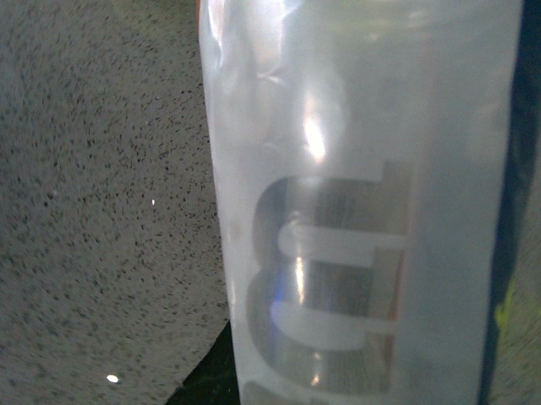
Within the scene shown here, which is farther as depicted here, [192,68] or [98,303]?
[192,68]

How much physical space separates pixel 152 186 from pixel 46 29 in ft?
0.470

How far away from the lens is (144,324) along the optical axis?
0.621ft

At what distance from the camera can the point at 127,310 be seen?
190 millimetres

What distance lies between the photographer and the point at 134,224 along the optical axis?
0.204m

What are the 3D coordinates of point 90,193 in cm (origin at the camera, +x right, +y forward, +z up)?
(-11.1, 20.6, 0.8)

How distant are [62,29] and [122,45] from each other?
1.72 inches

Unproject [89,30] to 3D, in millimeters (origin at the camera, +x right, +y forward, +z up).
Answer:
(-131, 241, 127)

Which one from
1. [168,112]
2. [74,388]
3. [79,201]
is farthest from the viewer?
[168,112]

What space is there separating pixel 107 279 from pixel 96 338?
0.032m

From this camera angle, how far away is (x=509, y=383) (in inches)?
8.09

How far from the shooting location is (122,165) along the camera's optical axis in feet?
0.702

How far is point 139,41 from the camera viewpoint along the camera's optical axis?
0.797 ft

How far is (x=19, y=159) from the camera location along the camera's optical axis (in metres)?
0.207

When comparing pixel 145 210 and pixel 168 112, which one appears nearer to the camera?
pixel 145 210

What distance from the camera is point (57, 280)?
0.621 feet

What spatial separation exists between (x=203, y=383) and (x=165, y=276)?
0.148m

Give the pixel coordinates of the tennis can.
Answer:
(355,203)
